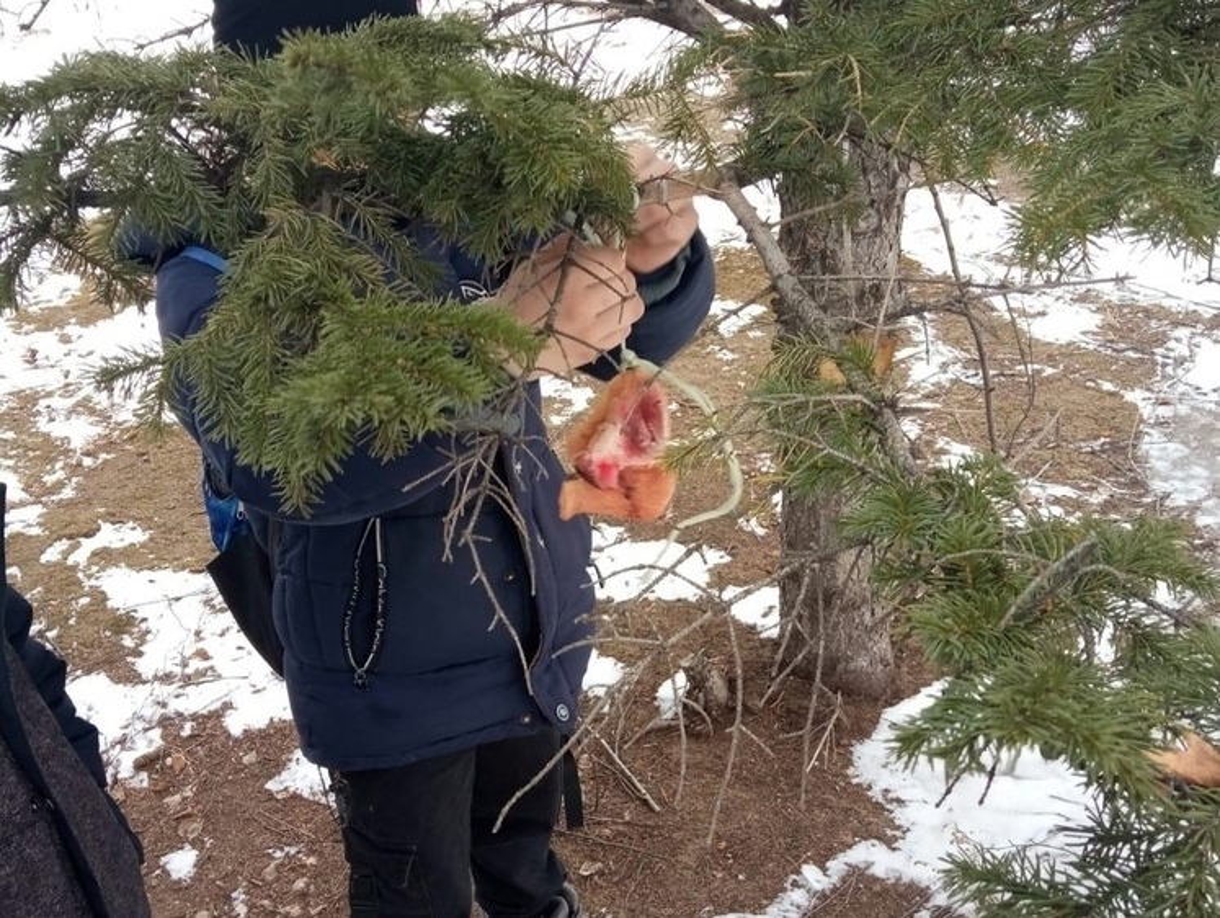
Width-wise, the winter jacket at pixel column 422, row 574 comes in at 0.51 meters.
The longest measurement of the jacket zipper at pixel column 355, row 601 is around 0.19 meters.
